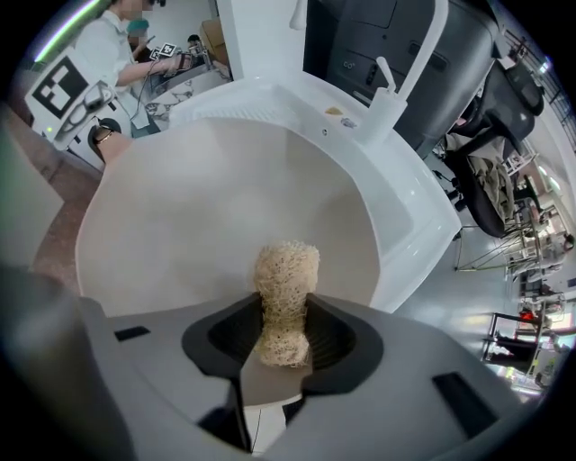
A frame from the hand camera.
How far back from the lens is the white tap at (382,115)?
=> 16.5 cm
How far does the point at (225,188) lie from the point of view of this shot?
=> 19.8 cm
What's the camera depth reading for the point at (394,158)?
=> 21.3 cm
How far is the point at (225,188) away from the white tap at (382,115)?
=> 29.3 cm
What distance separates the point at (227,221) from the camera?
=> 18.9 cm
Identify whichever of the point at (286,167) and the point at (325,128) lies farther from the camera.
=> the point at (325,128)
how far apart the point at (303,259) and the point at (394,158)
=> 28.3 cm
